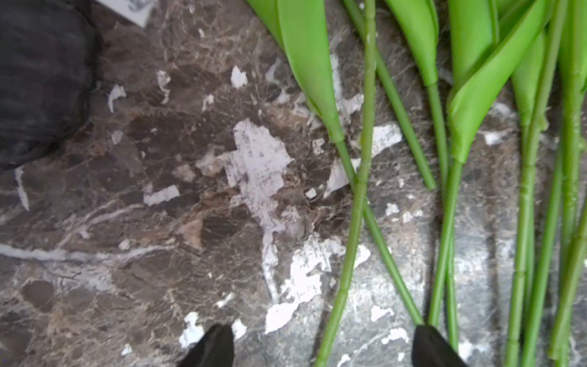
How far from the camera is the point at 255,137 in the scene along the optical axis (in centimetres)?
15.7

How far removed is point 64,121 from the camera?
0.142m

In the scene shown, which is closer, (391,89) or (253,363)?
(391,89)

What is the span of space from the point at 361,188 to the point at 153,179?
105 millimetres

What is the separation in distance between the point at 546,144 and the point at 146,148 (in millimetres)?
205

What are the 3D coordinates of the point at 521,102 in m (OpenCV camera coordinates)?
(0.112, -0.037, 0.138)

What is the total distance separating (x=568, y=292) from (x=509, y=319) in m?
0.031

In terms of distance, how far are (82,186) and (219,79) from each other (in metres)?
0.086

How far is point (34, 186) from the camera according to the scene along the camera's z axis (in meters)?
0.168

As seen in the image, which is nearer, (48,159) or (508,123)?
(508,123)

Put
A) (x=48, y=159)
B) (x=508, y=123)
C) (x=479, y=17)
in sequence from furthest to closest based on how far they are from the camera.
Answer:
1. (x=48, y=159)
2. (x=508, y=123)
3. (x=479, y=17)

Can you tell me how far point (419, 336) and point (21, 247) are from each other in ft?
0.638

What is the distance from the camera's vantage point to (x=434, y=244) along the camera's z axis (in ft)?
0.513

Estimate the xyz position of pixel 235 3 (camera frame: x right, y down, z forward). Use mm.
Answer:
(-28, -83, 150)

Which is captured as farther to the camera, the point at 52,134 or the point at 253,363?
the point at 253,363

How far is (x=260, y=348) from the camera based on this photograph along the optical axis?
6.69 inches

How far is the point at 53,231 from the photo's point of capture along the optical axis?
0.559ft

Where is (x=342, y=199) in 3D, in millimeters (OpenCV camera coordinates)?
(26, 8, 157)

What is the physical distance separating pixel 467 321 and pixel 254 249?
4.72 inches

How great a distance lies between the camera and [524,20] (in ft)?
0.392

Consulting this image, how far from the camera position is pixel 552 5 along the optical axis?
0.119 metres

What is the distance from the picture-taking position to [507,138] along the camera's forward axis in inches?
5.78

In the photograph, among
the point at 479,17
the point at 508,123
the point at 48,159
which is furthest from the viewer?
the point at 48,159
